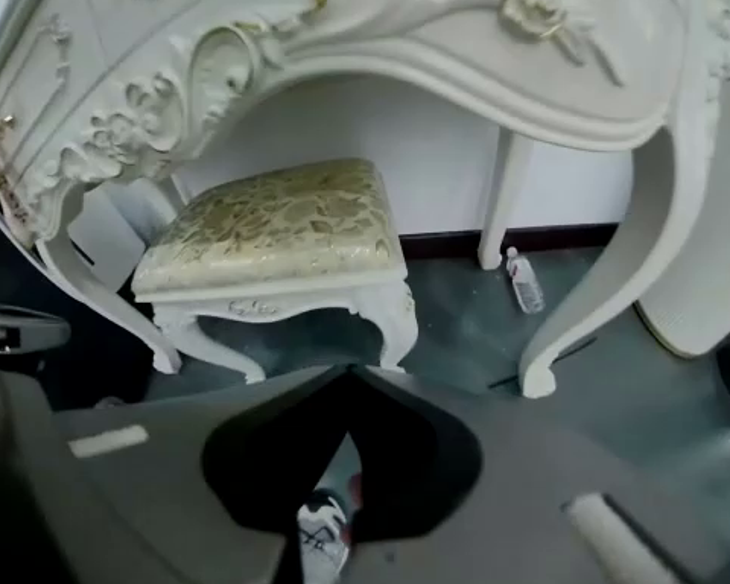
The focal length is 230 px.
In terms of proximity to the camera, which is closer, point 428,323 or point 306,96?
point 306,96

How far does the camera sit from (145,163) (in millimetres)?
113

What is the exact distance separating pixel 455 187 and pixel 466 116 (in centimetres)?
18.4

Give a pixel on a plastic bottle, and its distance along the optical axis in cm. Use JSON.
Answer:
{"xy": [523, 280], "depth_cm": 60.3}

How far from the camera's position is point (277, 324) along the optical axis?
66.1cm

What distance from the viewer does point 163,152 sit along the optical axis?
108mm

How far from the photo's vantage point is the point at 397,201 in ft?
1.936

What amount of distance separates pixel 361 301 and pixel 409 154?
0.420 metres

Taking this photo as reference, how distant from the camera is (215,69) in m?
0.071

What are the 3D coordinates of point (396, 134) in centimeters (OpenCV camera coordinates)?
(7.5, -35.0, 44.2)

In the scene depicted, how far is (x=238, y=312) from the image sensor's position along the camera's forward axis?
258 millimetres

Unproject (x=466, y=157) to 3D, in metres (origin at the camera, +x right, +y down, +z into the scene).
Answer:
(0.249, -0.315, 0.472)

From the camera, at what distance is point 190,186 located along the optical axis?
0.549 meters

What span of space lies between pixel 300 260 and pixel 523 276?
65.5cm

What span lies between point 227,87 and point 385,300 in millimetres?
227

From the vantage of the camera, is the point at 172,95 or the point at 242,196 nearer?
the point at 172,95

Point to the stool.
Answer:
(276, 230)

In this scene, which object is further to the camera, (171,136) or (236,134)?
(236,134)

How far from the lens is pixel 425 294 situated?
662mm
